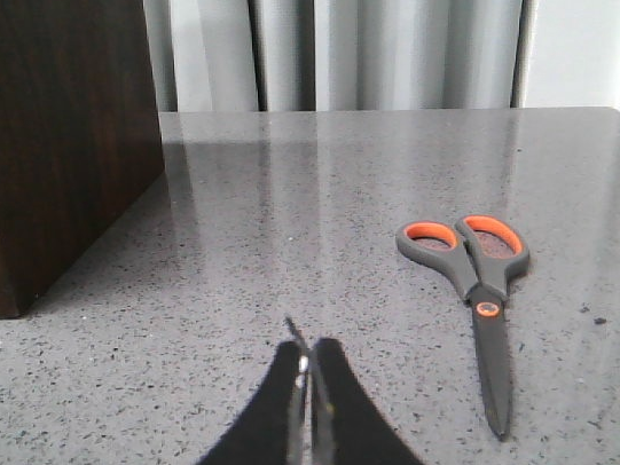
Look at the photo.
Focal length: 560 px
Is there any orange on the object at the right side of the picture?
Yes, there is orange inside its handle loops.

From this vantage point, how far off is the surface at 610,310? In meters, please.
0.292

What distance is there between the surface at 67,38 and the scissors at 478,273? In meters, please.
0.277

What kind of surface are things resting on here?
A light grey speckled surface

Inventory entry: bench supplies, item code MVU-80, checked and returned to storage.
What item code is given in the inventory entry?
MVU-80

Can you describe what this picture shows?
A pair of closed grey and orange scissors lies on a speckled grey surface, with a dark brown block-like object at the left, pale vertical folds or panels behind, and part of a gripper at the bottom.

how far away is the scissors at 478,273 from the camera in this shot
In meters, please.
0.318

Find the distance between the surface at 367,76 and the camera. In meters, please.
0.737

